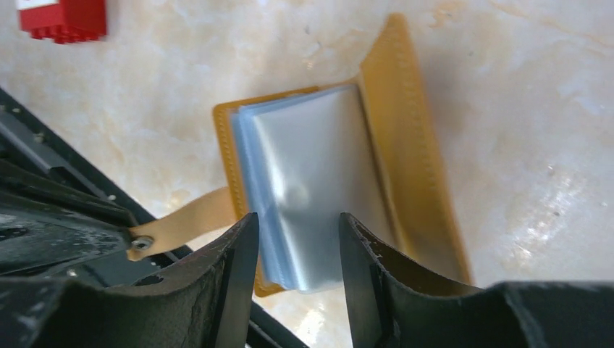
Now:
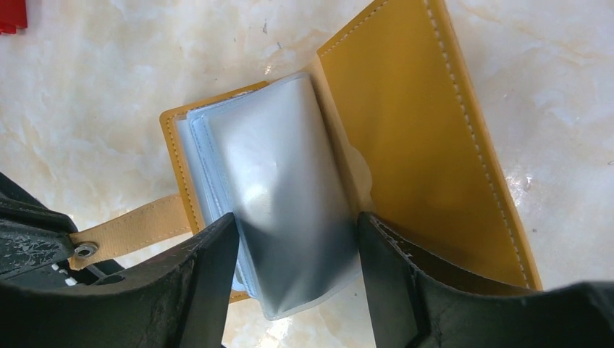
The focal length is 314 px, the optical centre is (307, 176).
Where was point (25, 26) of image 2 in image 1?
[105, 33]
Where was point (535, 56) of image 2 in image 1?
[561, 49]
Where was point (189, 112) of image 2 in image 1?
[240, 107]
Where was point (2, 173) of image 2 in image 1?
[84, 157]
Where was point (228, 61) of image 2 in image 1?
[274, 59]
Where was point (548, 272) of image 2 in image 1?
[570, 253]
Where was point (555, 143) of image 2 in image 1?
[579, 130]
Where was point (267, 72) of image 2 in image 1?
[309, 69]
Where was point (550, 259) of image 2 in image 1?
[572, 242]
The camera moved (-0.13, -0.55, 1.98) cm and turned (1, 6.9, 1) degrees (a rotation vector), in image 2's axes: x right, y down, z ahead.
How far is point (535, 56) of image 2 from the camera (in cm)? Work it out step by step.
Same point in image 1: (561, 49)
Lens distortion: small
Without the rotation = (561, 49) rotated by (-1, -6.9, -1) degrees = (500, 62)
Disparity in x = 500 - 535 = -35 px
Pixels from centre = 500 - 307 = 193 px
Depth = (focal length · move right - pixels from centre · move ahead) / disparity = (314 · (-0.13) - 193 · 1.98) / (-35) = (-40.82 - 382.14) / (-35) = -422.96 / (-35) = 12.1 cm
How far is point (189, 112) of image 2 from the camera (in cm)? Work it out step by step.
Same point in image 1: (240, 107)
Lens distortion: small
Without the rotation = (240, 107) rotated by (-1, -6.9, -1) degrees = (198, 112)
Disparity in x = 198 - 189 = 9 px, too small to triangulate
Estimated depth ≈ 14.5 cm
